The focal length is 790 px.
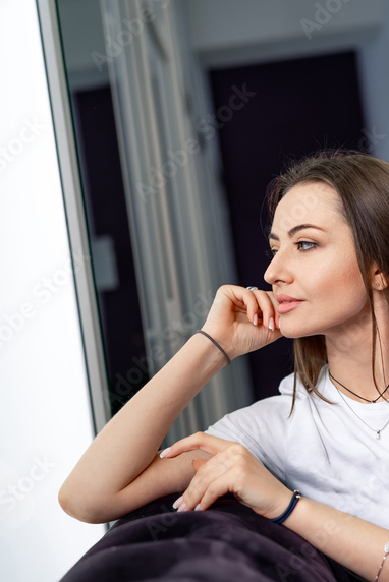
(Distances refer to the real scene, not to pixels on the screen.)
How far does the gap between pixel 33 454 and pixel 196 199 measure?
3.67 metres

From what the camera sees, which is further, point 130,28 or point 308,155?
point 130,28

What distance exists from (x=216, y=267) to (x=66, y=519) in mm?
4862

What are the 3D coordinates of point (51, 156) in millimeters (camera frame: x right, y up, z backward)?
(-253, 238, -1449)

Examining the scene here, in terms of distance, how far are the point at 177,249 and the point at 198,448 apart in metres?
2.77

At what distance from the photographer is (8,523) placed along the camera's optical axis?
1.18 m

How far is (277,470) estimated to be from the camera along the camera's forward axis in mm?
1346

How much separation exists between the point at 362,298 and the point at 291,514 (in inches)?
16.0

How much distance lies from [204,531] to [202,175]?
5.20 metres

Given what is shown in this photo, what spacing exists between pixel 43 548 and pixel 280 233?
664 mm

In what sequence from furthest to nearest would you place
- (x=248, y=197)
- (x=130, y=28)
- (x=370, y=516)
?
1. (x=248, y=197)
2. (x=130, y=28)
3. (x=370, y=516)

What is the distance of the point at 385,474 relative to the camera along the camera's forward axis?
48.0 inches

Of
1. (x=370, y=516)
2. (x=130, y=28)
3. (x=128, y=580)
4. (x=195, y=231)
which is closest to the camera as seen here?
(x=128, y=580)

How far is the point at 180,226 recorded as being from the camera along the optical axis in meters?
4.18

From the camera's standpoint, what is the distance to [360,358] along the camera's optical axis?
134 cm

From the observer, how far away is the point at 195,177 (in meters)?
5.04

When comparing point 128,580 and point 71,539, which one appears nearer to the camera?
point 128,580

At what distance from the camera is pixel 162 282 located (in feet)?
10.5

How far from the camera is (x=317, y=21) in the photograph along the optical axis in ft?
21.3

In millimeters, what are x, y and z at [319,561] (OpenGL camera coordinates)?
(160, -348, -984)

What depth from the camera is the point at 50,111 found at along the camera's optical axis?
1448 mm

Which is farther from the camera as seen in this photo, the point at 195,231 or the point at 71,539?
the point at 195,231

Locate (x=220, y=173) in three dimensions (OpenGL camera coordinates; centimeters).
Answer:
(24, 105, -722)
